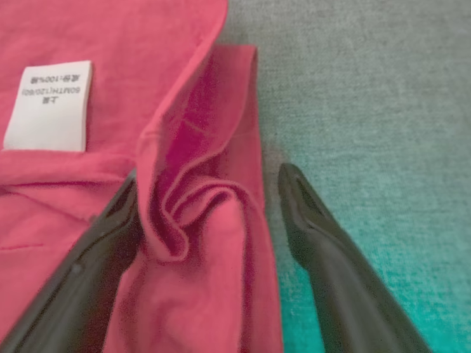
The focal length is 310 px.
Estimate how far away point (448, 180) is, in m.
0.091
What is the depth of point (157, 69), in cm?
11.0
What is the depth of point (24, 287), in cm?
9.6
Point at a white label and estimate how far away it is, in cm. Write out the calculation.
Pixel: (49, 107)
Edge pixels: (46, 150), (49, 65)
Size in pixels = √((49 - 46)² + (150 - 65)²) = 85 px
Physical size ≈ 3.2 cm
Distance from the camera = focal length · physical size / size in pixels = 310 · 3.2 / 85 = 11.7 cm
